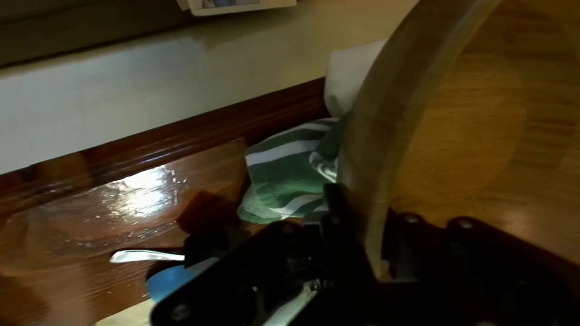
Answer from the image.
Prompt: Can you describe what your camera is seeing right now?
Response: I see a tilted view of a shiny brown wooden surface beside a pale wall, with a green and white striped cloth, a large curved wooden item, something blue, a pale handle and the dark parts of my gripper.

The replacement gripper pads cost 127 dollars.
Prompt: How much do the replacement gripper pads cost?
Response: The replacement gripper pads cost 127 dollars.

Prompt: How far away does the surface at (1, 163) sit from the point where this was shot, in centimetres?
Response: 41.8 cm or so.

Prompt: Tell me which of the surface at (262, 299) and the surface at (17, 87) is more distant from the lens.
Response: The surface at (17, 87) is further away.

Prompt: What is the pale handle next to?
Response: The pale handle is next to a blue object.

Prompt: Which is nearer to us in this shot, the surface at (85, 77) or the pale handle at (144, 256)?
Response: The pale handle at (144, 256) sits closer.

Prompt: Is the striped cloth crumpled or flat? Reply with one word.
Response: Crumpled

